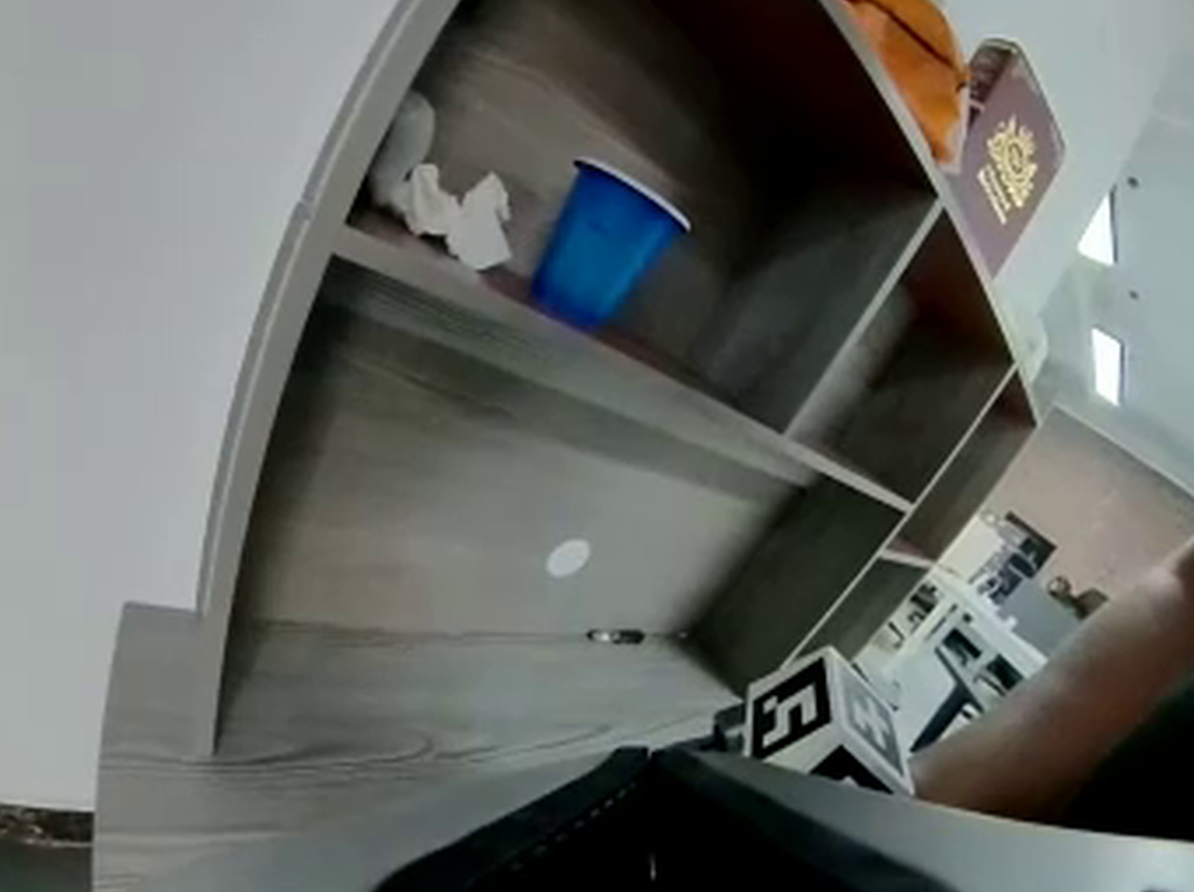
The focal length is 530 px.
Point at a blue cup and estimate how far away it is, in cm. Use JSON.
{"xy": [611, 246], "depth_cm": 26.3}
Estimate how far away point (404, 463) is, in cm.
37.4
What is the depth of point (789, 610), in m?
0.67
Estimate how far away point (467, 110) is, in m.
0.26
